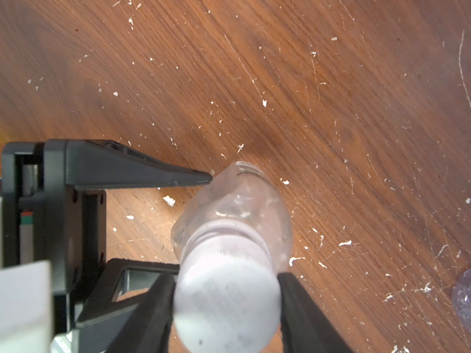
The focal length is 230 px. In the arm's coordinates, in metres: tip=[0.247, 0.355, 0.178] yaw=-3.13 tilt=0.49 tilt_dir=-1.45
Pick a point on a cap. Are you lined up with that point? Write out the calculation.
Cap: at (227, 307)
Going straight down, the gripper lands at: (217, 286)
Error right in the image ≈ 0.005 m
Error up in the image ≈ 0.002 m
Image right, in the arm's axes = (cos(yaw), sin(yaw)) = (cos(-3.13), sin(-3.13)) = (-1.000, -0.012)
Image up, in the arm's axes = (-sin(yaw), cos(yaw)) = (0.012, -1.000)
Move = error right × image right + error up × image up = 0.005 × (-1.000, -0.012) + 0.002 × (0.012, -1.000) = (-0.005, -0.002) m
New position = tip + move = (0.247, 0.355) + (-0.005, -0.002) = (0.242, 0.353) m
Length of the move = √((-0.005)² + (-0.002)²) = 0.005 m
Lined up (within 0.02 m)? 0.005 < 0.02, so yes
